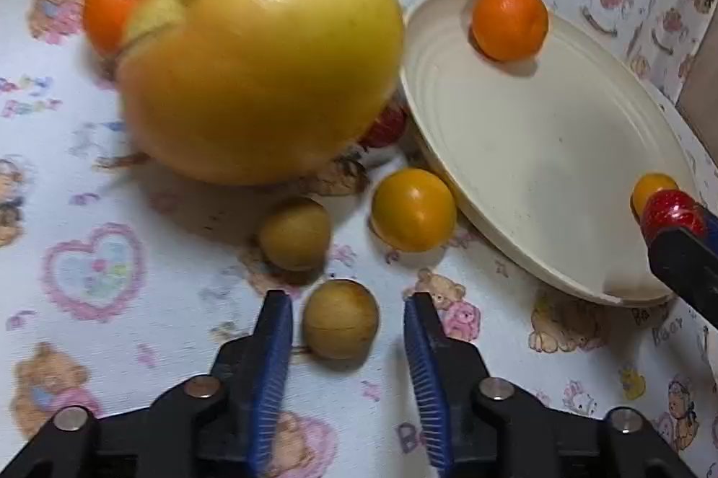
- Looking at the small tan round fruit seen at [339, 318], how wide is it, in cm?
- Probably around 2.2 centimetres.
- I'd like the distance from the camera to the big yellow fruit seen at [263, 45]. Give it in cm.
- The big yellow fruit seen at [263, 45] sits about 9.6 centimetres away.
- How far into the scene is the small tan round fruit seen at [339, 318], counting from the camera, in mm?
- It's about 121 millimetres away.
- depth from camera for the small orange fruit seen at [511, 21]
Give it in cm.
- Depth: 20.9 centimetres.
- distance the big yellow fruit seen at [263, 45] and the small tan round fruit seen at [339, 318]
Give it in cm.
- Somewhere around 7.5 centimetres.
